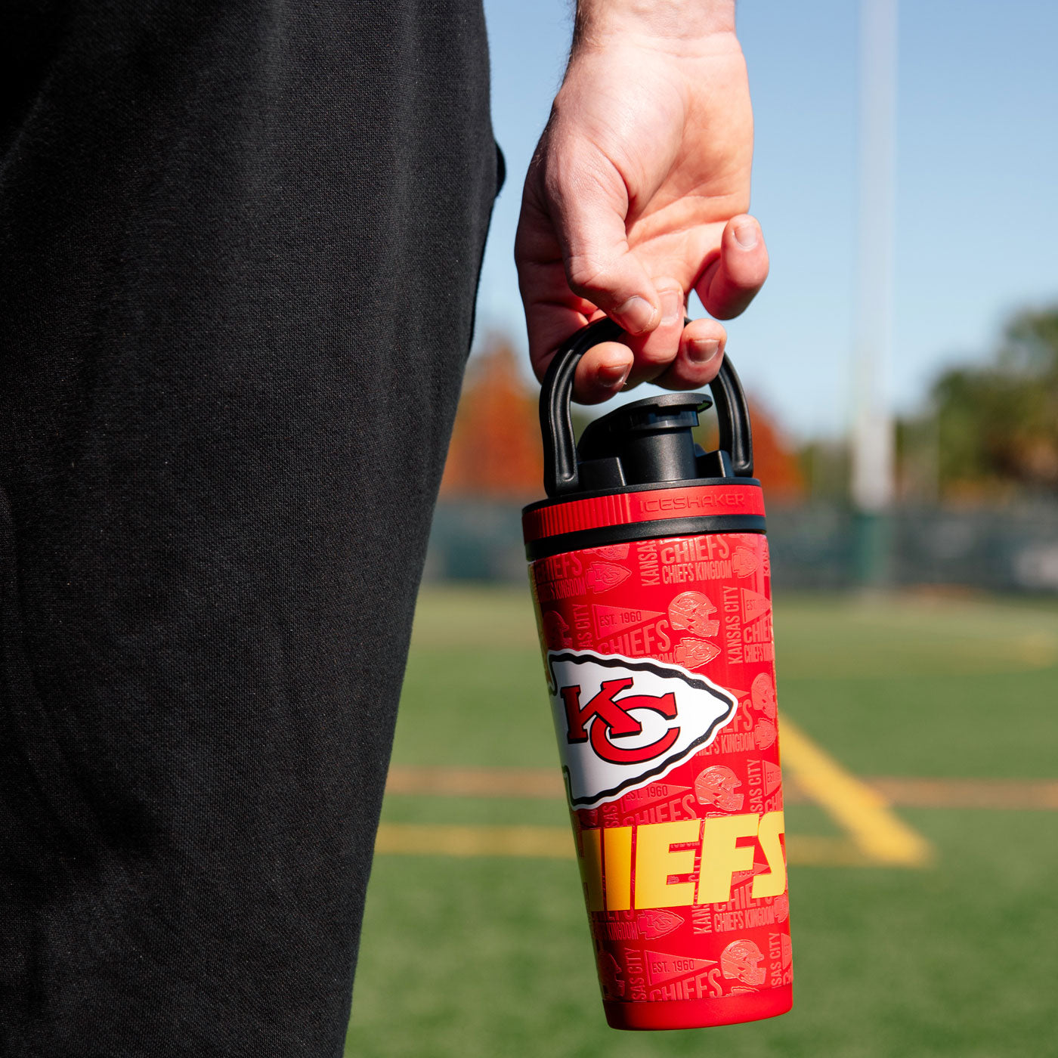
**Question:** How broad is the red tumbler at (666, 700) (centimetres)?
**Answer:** 7.9 cm

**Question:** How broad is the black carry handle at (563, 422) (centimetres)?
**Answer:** 8.2 cm

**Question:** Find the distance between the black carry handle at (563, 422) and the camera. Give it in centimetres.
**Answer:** 70.9 cm

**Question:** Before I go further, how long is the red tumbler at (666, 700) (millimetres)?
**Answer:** 259 mm

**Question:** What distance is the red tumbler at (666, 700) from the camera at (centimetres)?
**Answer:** 67.2 cm

